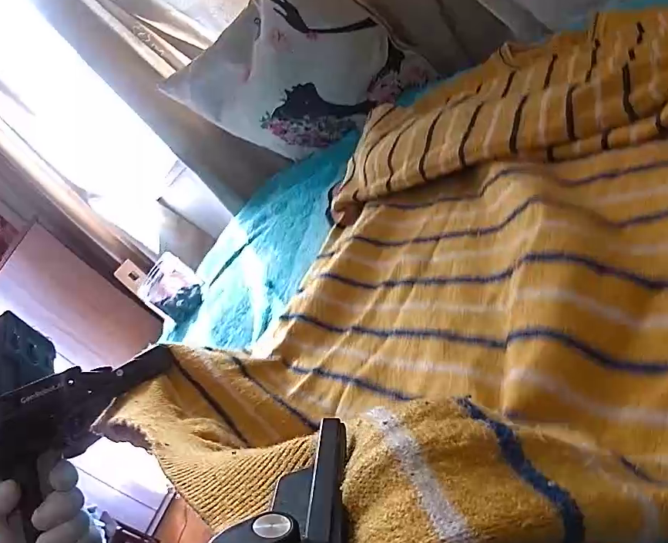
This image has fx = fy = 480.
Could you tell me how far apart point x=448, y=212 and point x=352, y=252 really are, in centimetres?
8.1 centimetres
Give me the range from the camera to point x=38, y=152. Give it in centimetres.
120.8 centimetres
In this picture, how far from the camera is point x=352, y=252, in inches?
14.5 inches
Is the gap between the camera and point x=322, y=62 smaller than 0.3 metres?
no
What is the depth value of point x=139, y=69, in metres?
0.809 metres
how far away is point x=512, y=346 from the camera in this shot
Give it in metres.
0.191 metres
